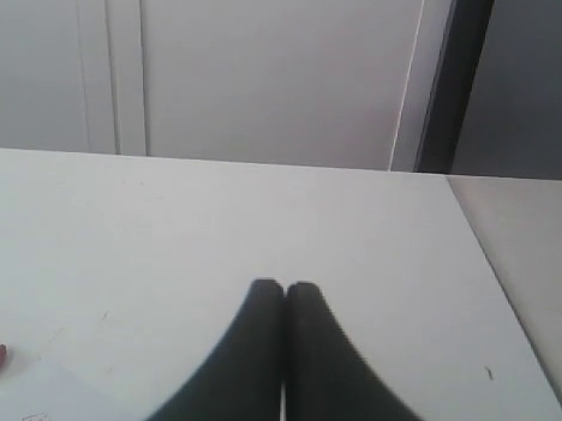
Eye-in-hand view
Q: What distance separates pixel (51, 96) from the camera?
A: 0.967 metres
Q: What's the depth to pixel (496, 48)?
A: 0.871 metres
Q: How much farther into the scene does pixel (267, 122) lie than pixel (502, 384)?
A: 0.440 metres
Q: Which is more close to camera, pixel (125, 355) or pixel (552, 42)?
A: pixel (125, 355)
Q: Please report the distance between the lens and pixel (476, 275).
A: 0.647 metres
